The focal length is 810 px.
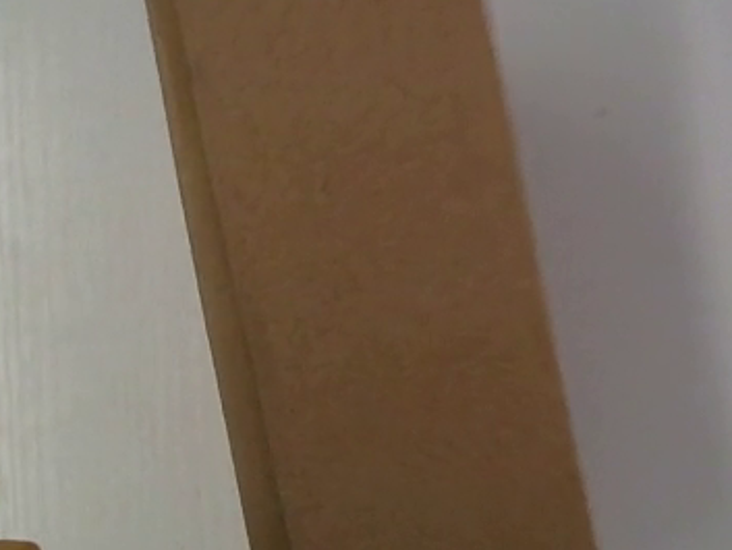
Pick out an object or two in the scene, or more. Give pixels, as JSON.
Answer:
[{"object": "paper box", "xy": [376, 326]}]

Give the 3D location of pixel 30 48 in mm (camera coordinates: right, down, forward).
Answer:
(-85, -58, 215)

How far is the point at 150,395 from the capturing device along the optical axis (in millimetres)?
211

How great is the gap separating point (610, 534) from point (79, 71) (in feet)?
0.603

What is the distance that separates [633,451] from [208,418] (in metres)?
0.112

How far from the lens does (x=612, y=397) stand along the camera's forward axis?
0.212 metres

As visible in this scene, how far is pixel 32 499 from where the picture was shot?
0.210 m

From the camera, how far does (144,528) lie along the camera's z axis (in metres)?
0.209

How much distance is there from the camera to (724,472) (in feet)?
0.692

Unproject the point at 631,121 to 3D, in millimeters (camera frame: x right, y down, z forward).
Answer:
(72, -42, 216)

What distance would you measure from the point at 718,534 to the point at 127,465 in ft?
0.514

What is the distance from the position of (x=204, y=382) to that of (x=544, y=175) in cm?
10.4

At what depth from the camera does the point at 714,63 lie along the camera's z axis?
0.216 m

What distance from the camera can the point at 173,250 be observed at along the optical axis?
21.3cm

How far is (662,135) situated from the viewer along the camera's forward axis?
0.215 metres
